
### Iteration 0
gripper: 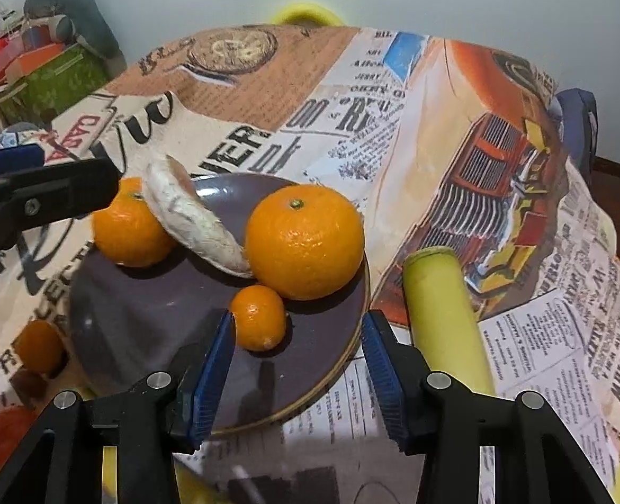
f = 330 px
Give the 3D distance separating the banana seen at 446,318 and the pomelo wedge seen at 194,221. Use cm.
14.1cm.

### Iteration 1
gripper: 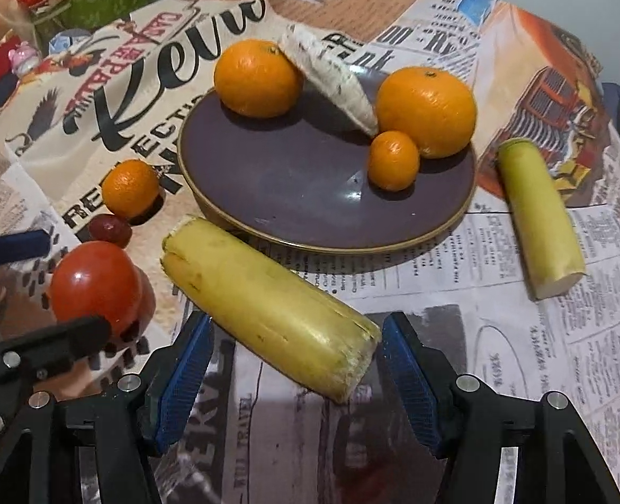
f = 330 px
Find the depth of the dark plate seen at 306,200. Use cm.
18.2cm.
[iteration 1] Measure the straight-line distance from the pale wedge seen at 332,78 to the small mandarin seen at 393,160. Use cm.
6.3cm.
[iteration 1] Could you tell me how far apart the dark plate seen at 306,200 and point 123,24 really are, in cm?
37.1cm.
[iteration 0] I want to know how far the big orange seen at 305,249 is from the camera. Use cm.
15.9cm.
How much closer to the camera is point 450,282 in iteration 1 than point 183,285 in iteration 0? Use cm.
4.0cm.
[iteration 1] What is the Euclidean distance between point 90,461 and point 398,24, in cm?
48.9cm.
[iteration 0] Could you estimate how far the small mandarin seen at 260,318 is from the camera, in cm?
15.7cm.
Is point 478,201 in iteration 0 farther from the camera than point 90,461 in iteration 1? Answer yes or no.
Yes.
